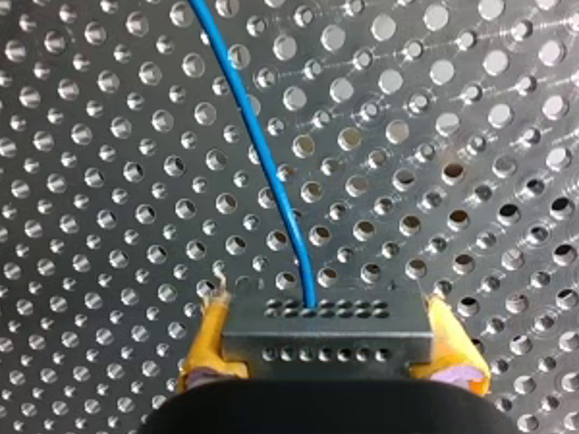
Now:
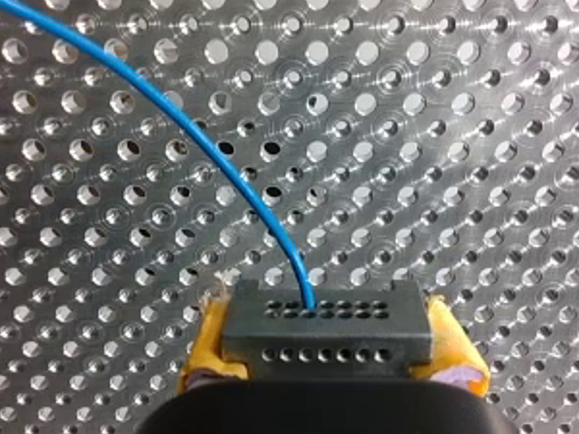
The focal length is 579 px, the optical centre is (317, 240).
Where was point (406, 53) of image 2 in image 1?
out of view
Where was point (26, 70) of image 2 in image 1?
[510, 134]
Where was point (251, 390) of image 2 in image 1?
on the gripper
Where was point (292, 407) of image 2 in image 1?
on the gripper
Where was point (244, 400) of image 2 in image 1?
on the gripper
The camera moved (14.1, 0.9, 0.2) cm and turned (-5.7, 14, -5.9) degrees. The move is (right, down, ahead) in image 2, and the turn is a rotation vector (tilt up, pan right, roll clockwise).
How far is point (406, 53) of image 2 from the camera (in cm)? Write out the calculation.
In image 1: out of view, so can't triangulate
Depth by eye ≈ 23.2 cm
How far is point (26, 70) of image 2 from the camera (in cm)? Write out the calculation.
In image 1: (510, 134)
Lens distortion: small
With the camera's turn undone = (510, 134) rotated by (5.7, -14, 5.9) degrees = (377, 93)
Parallax in x = 377 − 26 = 351 px
Pixels from centre = 377 − 317 = 60 px
Depth = (focal length × move right − pixels from centre × move ahead) ÷ parallax = (579 × 14.1 − 60 × 0.2) ÷ 351 = (8163.9 − 12) ÷ 351 = 8151.9 ÷ 351 = 23.2 cm
